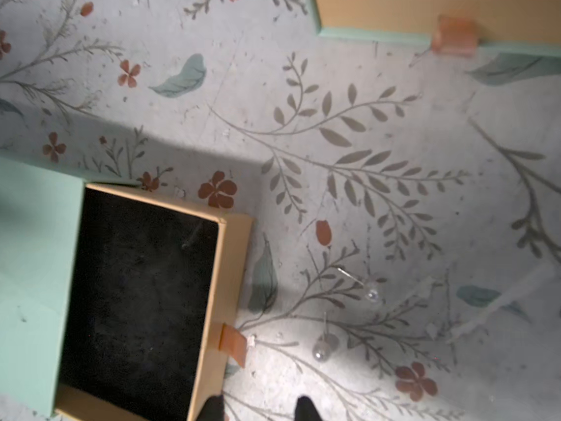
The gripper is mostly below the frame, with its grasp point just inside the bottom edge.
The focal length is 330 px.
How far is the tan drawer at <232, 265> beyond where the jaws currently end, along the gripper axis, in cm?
Roughly 4.2 cm.

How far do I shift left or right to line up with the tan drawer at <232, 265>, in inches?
Left by 0.5 in.

